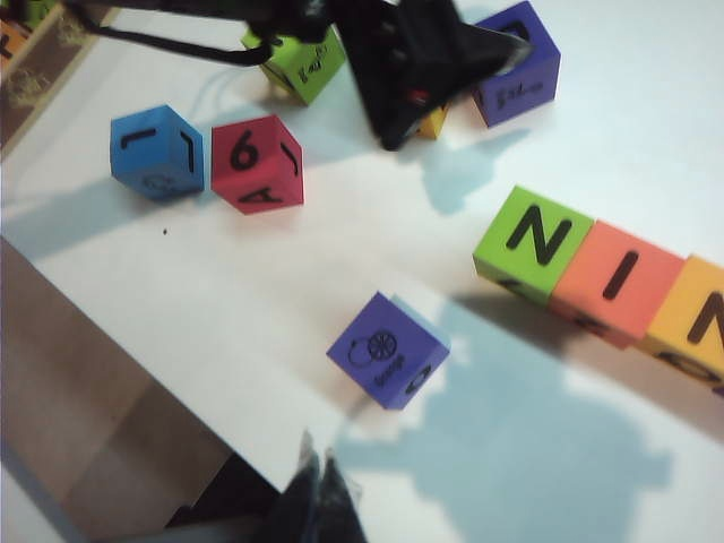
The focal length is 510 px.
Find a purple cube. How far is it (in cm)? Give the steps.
Location: (388, 351)
Edge pixels: (360, 385), (417, 317)
Size in pixels = √((417 − 360)² + (385 − 317)²) = 89 px
True size ≈ 5.5 cm
Distance = focal length × true size / size in pixels = 510 × 5.5 / 89 = 31.5 cm
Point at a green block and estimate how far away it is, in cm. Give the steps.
Location: (524, 253)
Edge pixels: (505, 285), (554, 202)
Size in pixels = √((554 − 505)² + (285 − 202)²) = 96 px
True size ≈ 5.9 cm
Distance = focal length × true size / size in pixels = 510 × 5.9 / 96 = 31.3 cm
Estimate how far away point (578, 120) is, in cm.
37.3
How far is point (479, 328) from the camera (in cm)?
35.4
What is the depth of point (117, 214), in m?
0.464
